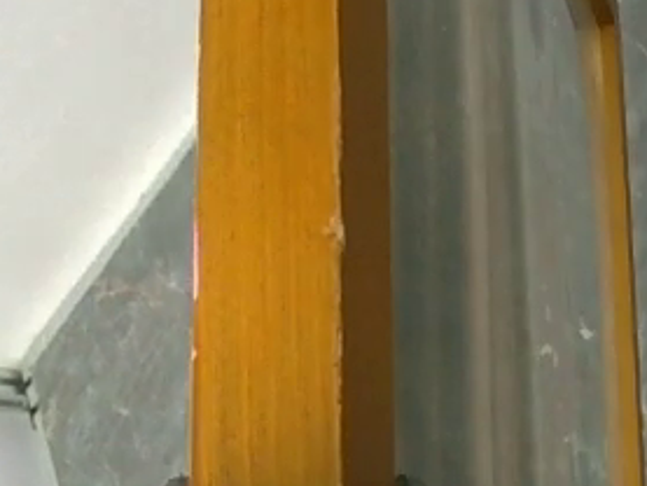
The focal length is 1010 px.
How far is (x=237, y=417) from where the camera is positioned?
0.390ft

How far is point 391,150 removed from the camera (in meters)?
0.148

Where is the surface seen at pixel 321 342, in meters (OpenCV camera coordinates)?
(0.000, 0.012, 0.118)

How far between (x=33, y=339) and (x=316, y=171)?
838 millimetres

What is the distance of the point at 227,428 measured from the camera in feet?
0.391

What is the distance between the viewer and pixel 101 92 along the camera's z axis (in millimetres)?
739

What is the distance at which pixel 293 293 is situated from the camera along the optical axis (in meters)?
0.120

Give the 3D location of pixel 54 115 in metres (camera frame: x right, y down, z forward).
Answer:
(-0.193, -0.089, 0.738)

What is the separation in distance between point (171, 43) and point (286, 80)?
620mm

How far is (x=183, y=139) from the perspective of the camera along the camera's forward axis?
30.77 inches

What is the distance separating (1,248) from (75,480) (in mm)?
196

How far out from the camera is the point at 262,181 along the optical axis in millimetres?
125

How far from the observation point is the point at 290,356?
11.9 cm

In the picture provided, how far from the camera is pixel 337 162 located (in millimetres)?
123

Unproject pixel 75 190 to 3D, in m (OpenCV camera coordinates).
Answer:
(-0.194, -0.039, 0.798)
